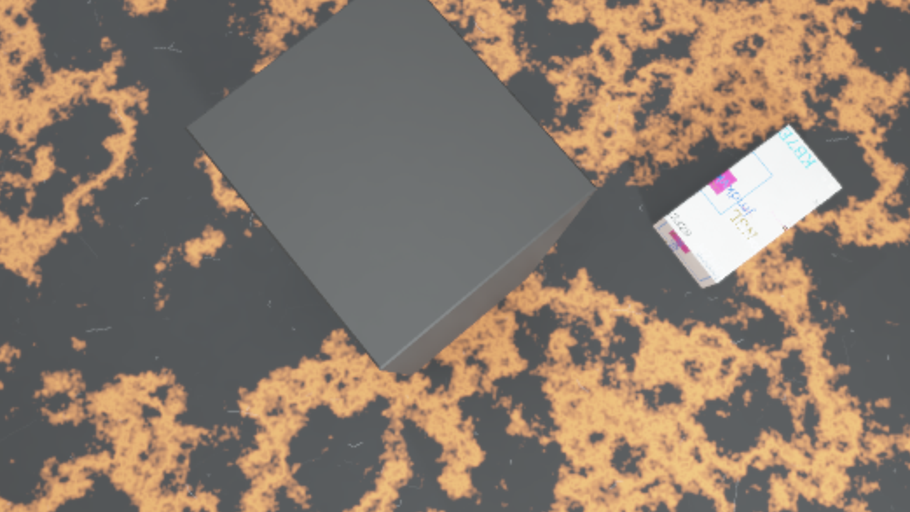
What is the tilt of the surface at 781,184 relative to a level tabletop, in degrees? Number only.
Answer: 0
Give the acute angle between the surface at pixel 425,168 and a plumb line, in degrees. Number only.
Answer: 90
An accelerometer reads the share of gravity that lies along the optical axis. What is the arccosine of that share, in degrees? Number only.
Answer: 9
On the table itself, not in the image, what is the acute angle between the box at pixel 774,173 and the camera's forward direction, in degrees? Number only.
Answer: 51
